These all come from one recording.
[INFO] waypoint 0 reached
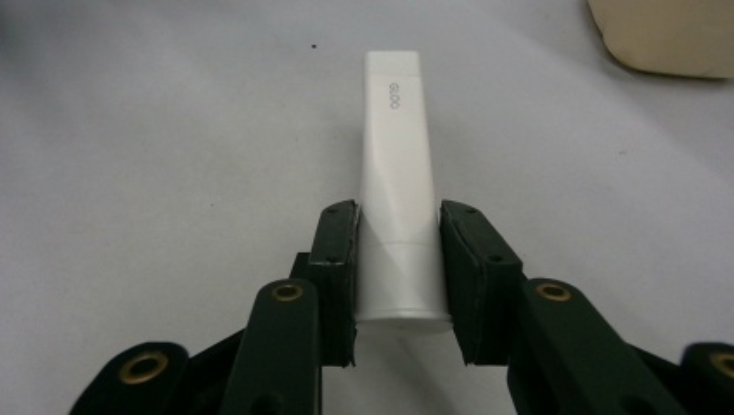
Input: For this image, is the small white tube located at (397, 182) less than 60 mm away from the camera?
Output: no
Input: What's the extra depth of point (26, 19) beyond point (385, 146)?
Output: 81 mm more distance.
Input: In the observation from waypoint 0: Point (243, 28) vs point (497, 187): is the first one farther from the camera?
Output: yes
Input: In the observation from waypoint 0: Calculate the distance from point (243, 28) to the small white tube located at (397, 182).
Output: It's about 142 mm.
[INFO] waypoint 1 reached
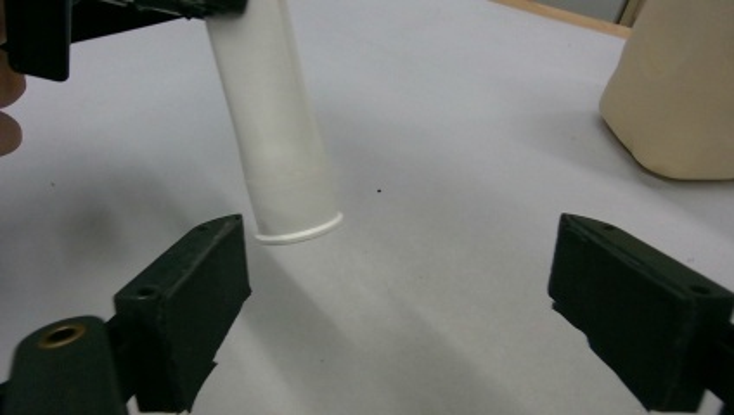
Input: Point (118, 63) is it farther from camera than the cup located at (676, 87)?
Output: yes
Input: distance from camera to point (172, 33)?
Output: Maybe 363 mm.
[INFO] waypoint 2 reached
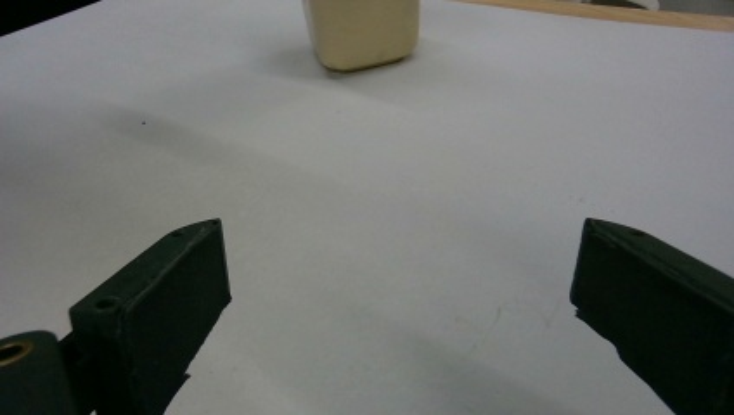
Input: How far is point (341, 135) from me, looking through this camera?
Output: Its depth is about 242 mm.
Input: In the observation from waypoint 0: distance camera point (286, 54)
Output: About 176 mm.
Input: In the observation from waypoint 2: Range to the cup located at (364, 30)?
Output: 270 mm from the camera.
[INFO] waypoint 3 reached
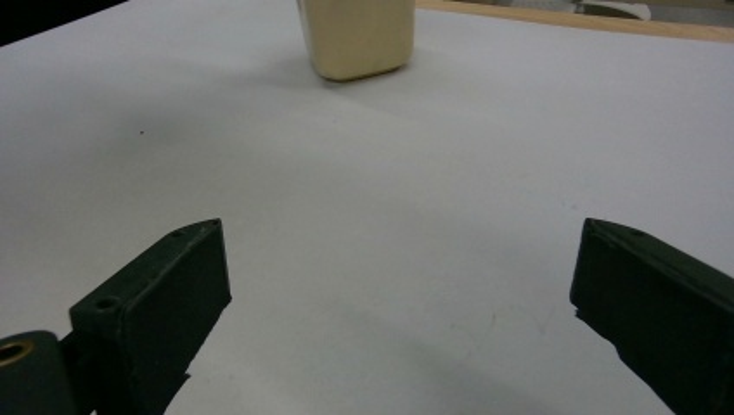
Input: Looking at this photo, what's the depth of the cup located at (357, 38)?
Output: Roughly 273 mm from the viewpoint.
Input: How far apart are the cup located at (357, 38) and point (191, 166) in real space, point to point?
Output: They're about 147 mm apart.
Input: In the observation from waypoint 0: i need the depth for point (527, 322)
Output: Estimated at 63 mm.
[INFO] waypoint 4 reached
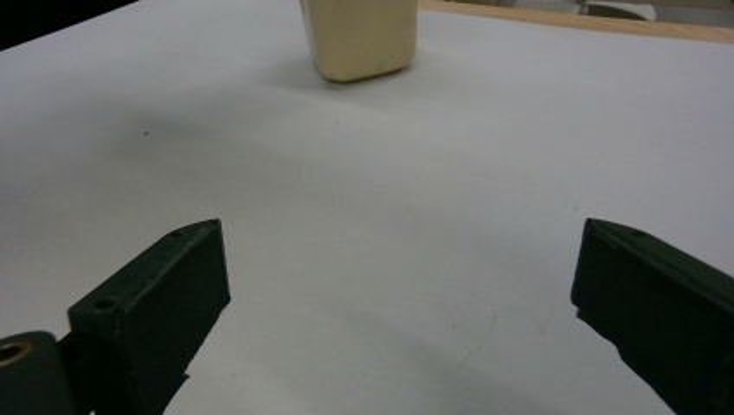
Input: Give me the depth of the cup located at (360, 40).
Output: Estimated at 275 mm.
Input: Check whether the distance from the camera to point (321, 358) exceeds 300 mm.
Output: no
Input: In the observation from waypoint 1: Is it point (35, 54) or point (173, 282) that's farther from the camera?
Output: My answer is point (35, 54).
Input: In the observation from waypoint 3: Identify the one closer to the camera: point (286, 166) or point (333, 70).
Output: Point (286, 166) is closest.
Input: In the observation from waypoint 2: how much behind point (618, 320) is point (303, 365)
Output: Roughly 62 mm.
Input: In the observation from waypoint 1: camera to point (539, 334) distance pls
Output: Close to 144 mm.
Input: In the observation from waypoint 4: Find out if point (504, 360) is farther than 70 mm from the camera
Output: yes
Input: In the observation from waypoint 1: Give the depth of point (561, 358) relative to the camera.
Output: 137 mm, roughly.
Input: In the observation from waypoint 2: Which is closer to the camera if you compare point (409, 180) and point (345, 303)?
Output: Point (345, 303) is in front.
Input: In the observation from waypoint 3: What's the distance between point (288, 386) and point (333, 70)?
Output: They're about 227 mm apart.
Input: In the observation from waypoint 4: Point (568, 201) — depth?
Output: Estimated at 193 mm.
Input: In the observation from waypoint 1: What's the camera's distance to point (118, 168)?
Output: Depth: 220 mm.
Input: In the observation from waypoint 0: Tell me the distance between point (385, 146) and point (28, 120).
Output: Close to 149 mm.
